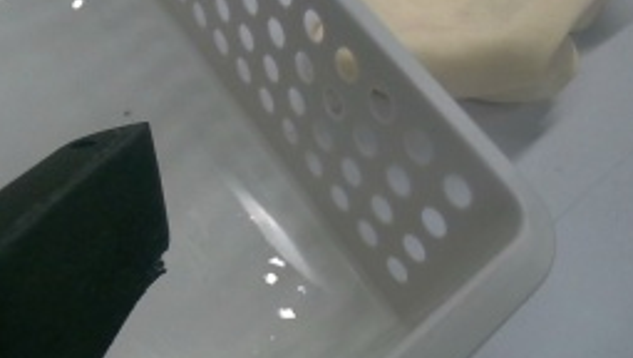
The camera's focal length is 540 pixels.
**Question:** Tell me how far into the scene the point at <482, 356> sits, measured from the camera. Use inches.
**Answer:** 7.0in

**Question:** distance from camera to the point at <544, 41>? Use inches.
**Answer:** 7.1in

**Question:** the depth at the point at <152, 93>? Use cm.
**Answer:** 21.6cm

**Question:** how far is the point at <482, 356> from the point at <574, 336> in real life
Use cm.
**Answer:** 3.9cm

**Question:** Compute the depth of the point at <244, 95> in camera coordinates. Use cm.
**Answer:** 20.8cm

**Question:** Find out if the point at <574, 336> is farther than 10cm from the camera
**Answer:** Yes

